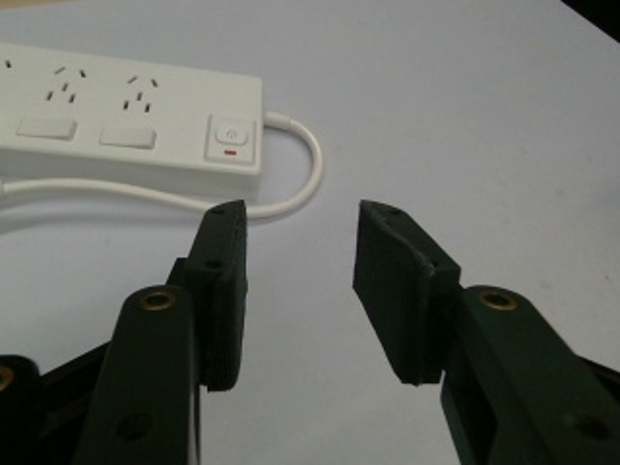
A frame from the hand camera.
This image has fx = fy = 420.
Which has the larger depth value, the strip at pixel (66, 117) or the surface at (535, 258)? (Use "None" if it's out of view.)
Answer: the surface at (535, 258)
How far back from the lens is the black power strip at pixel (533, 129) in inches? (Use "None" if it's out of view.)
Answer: None
